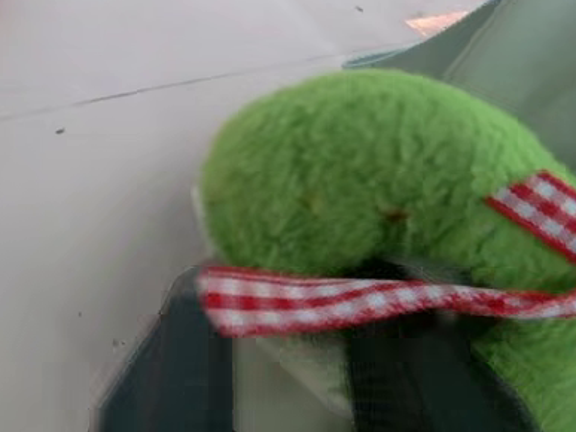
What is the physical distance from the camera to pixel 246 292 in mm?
71

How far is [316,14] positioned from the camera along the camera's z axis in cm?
42.1

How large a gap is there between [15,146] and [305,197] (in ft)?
0.553

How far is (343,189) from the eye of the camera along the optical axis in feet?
0.265

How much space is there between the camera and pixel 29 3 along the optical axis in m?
0.281

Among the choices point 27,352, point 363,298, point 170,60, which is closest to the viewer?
point 363,298

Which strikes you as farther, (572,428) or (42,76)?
(42,76)

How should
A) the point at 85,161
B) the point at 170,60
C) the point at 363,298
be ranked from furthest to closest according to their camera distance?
the point at 170,60
the point at 85,161
the point at 363,298

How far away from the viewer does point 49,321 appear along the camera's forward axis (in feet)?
0.554

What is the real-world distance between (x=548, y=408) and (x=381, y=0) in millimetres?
467

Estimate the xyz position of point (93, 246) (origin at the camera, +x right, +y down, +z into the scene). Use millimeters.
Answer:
(-66, 10, 195)

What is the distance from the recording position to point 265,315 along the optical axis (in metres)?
0.068

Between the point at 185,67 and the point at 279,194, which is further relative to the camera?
the point at 185,67

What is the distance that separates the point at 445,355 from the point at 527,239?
2.4 centimetres

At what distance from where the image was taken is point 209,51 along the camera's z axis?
0.321 meters

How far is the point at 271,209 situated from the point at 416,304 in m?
0.023

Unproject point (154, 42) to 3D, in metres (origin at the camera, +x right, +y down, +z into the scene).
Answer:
(-0.069, -0.090, 0.302)

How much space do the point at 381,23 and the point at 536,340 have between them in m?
0.418

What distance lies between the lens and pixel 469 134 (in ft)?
0.272

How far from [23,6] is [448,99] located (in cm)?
25.8

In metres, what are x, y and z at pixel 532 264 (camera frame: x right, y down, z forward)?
(0.034, 0.007, 0.084)

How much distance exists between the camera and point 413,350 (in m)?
0.069

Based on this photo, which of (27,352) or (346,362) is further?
(27,352)
